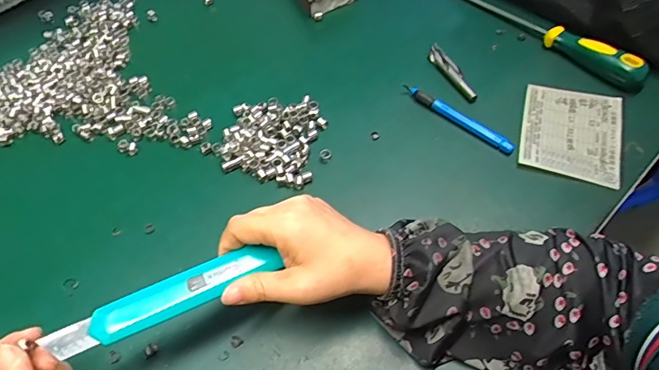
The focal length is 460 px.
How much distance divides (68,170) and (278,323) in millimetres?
267

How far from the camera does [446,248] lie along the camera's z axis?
0.310 meters

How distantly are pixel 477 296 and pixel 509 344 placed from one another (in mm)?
45

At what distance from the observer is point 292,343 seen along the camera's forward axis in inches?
13.85

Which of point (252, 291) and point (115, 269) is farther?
point (115, 269)

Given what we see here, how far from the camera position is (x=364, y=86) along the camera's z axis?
0.504m

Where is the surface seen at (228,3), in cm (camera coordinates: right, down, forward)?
(-13.0, -23.4, 58.8)

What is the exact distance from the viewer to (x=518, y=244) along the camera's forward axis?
12.67 inches

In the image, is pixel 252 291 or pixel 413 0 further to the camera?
pixel 413 0

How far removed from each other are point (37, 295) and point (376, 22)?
0.459 metres

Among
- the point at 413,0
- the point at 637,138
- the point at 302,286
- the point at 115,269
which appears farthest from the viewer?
the point at 413,0

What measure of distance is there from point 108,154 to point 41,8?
0.278 meters

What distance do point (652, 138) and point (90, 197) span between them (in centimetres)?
53.8

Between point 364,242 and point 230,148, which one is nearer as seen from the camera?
point 364,242

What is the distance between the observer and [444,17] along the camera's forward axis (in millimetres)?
545

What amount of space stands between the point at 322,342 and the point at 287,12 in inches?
16.25

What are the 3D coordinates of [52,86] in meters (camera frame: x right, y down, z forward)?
(-0.304, -0.108, 0.502)

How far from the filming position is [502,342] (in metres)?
0.321

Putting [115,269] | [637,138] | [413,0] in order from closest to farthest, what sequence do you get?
[115,269]
[637,138]
[413,0]

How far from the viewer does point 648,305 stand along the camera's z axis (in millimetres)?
281

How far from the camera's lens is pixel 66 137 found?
47.2cm

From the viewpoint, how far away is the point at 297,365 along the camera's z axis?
1.122ft

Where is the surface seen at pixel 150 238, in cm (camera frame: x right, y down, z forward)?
(-15.8, 4.8, 40.6)
